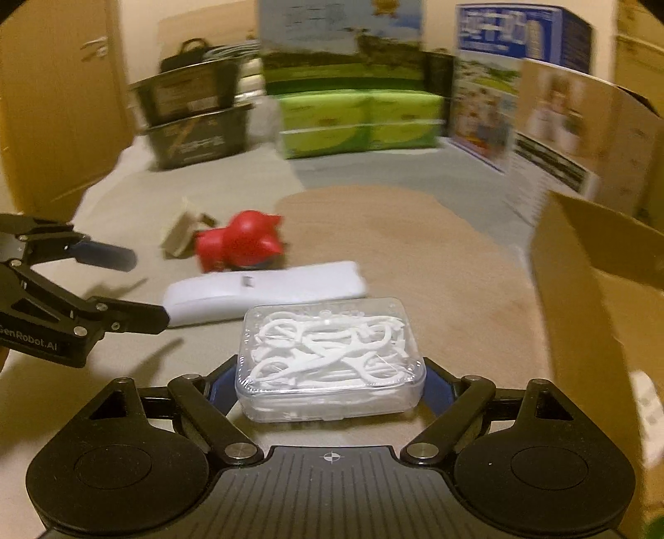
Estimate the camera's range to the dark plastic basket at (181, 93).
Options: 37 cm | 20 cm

37 cm

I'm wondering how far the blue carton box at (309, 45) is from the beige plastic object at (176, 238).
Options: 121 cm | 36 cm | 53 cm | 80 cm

36 cm

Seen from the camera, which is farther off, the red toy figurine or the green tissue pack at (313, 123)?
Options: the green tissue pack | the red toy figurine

the green tissue pack

